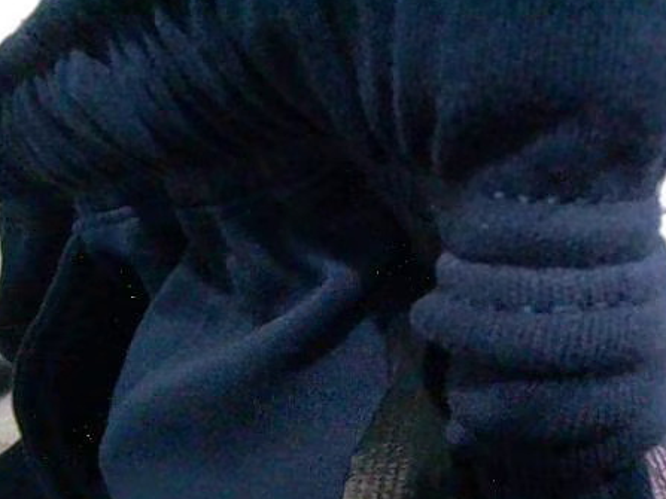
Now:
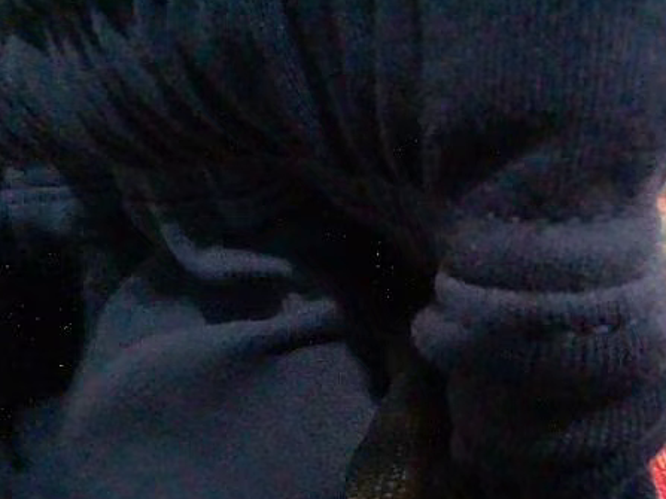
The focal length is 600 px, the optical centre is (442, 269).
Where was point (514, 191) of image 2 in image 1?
moved
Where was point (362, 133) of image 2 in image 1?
on the gripper
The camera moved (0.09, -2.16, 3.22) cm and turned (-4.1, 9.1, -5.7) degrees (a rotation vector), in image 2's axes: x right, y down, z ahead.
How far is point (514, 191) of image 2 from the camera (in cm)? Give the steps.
In image 1: it moved, so can't triangulate
Depth ≈ 5.7 cm
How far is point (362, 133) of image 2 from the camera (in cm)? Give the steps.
In image 1: it moves with the camera, so can't triangulate
Depth ≈ 7.0 cm
